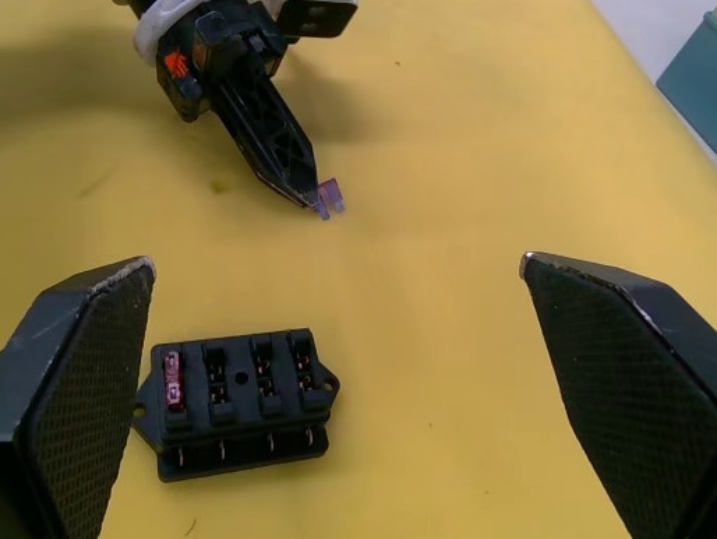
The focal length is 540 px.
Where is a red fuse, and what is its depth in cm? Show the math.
Pixel: (172, 360)
Edges: (171, 352), (174, 409)
Apparent size = sqrt((174 - 171)**2 + (409 - 352)**2) = 57 px
True size ~ 2.1 cm
Distance = focal length * true size / apparent size = 540 * 2.1 / 57 = 19.9 cm
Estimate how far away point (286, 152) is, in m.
0.275
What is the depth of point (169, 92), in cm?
28.0
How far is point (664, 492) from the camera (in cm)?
6.6
